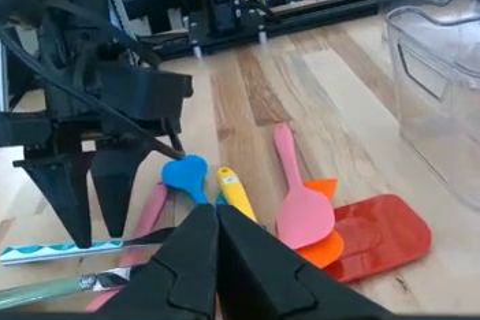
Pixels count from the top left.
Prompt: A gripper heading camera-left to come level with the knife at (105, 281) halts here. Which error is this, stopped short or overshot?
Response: stopped short

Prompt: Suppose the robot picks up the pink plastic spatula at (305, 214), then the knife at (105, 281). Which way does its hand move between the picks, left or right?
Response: left

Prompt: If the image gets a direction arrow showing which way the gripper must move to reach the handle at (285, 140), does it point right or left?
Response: right

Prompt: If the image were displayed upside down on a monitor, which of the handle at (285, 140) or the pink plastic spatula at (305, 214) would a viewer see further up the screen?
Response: the pink plastic spatula

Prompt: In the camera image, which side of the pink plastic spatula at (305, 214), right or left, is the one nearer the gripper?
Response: left

